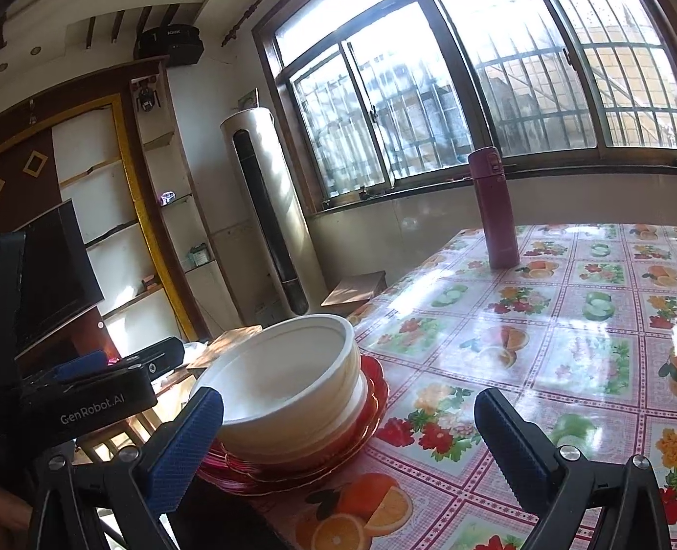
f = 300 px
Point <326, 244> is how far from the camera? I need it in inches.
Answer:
87.6 in
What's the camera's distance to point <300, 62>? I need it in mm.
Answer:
1836 mm
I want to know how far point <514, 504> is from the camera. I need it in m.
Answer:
0.131 m
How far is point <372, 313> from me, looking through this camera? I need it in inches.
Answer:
18.9 in
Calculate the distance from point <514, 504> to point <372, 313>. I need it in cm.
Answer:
36.7 cm
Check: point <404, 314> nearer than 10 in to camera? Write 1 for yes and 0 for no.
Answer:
0
